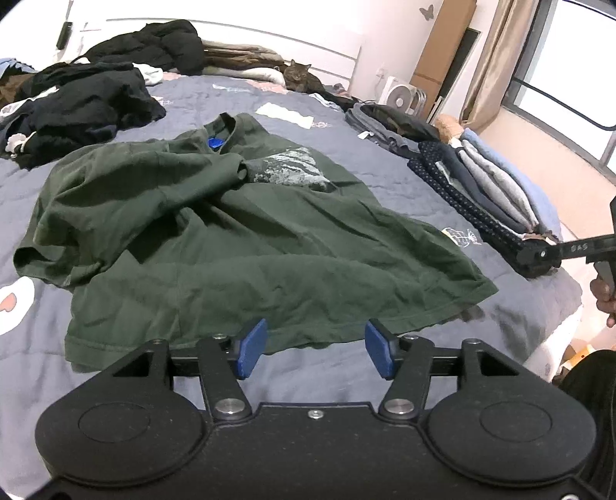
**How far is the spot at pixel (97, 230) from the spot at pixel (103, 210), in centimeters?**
2.0 cm

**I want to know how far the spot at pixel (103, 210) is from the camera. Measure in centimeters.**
19.8 cm

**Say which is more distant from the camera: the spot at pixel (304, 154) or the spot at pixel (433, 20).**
the spot at pixel (433, 20)

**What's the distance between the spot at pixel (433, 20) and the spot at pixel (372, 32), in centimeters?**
65.5 cm

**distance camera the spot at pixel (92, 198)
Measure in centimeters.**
19.0 cm

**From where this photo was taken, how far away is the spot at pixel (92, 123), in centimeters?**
34.8 cm

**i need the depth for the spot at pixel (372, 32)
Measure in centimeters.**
162.0 cm

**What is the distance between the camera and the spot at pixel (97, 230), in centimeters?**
19.0 cm

